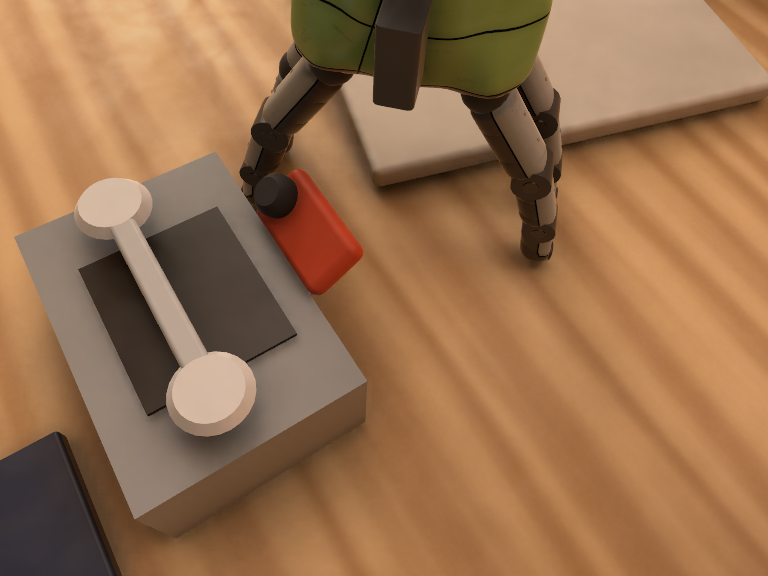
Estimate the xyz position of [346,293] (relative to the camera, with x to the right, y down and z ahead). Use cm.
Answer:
(-1.9, 0.3, 30.2)

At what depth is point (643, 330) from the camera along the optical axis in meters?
0.299

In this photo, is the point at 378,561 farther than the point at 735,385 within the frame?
No

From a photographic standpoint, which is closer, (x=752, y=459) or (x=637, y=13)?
(x=752, y=459)

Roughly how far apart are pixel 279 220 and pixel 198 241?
0.035 metres

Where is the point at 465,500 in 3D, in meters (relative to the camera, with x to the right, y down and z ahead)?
(0.035, 0.091, 0.256)

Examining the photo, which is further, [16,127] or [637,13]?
[637,13]

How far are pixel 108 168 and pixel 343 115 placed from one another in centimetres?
13.7

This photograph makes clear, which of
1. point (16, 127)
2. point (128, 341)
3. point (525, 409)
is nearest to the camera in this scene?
point (128, 341)

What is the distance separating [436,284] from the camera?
0.307 m

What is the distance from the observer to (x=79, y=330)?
228 millimetres

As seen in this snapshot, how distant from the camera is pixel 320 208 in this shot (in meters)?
0.238

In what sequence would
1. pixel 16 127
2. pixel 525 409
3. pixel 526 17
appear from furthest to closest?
pixel 16 127 → pixel 525 409 → pixel 526 17

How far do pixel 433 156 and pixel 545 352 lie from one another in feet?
0.395

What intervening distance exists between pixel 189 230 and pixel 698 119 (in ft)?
1.025

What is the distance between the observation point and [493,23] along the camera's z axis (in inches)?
7.81

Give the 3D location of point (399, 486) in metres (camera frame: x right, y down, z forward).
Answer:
(0.007, 0.085, 0.257)

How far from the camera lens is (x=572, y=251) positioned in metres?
0.320

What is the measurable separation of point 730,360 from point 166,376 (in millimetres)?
259

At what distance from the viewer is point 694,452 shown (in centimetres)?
27.0

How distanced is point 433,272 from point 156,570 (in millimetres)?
182

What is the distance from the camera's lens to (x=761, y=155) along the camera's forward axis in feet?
1.179

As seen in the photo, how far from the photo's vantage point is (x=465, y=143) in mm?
331
